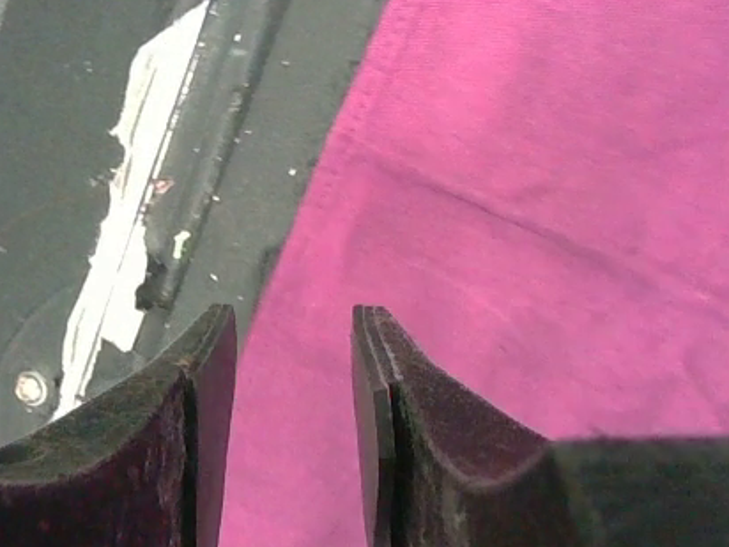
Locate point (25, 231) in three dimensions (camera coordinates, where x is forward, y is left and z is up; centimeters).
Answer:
(21.9, 11.0, 1.4)

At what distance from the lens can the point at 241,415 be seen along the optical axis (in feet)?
0.716

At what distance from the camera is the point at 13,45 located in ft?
0.673

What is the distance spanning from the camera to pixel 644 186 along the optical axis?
0.588ft

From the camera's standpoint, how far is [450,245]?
19.3cm

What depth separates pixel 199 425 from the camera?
0.331 ft

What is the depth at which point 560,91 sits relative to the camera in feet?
0.583

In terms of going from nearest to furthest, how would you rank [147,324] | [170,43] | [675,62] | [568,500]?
[568,500] → [675,62] → [170,43] → [147,324]

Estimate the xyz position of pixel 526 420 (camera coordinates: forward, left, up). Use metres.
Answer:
(0.200, -0.045, -0.041)

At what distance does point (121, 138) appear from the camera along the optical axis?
205 mm

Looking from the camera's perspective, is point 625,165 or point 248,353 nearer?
point 625,165

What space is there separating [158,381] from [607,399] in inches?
5.34

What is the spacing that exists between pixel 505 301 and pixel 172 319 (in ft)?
0.335

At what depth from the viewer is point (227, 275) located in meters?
0.210

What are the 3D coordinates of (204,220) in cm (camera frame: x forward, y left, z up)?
(20.8, 4.8, 1.6)

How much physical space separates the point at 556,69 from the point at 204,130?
0.099m

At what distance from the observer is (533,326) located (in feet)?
0.635

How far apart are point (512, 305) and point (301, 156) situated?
0.235 ft

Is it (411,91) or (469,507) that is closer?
(469,507)

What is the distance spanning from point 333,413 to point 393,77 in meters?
0.100

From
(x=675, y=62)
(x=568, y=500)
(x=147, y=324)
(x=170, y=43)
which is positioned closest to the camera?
(x=568, y=500)

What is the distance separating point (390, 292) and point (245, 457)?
7.3 centimetres

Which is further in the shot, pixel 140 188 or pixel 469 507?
pixel 140 188
